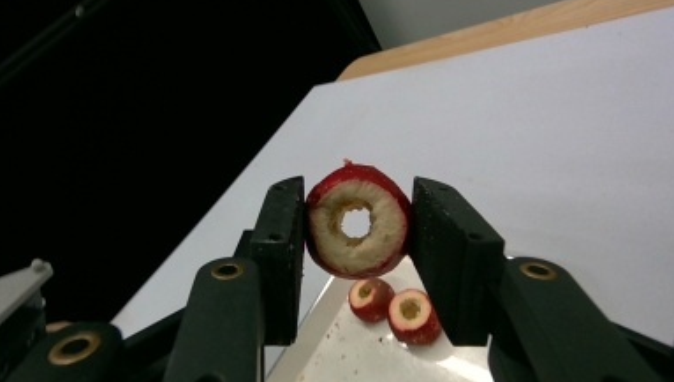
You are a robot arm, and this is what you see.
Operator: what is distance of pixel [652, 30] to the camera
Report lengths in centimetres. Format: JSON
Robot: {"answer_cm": 27.8}
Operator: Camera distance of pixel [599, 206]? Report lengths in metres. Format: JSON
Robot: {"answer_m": 0.215}
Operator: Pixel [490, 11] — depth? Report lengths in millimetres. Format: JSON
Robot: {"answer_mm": 1521}
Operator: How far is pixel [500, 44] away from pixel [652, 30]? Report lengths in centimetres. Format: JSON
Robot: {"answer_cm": 14.4}
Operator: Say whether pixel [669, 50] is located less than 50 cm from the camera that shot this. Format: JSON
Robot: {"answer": true}
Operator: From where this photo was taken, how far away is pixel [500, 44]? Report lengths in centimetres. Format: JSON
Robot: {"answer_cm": 40.6}
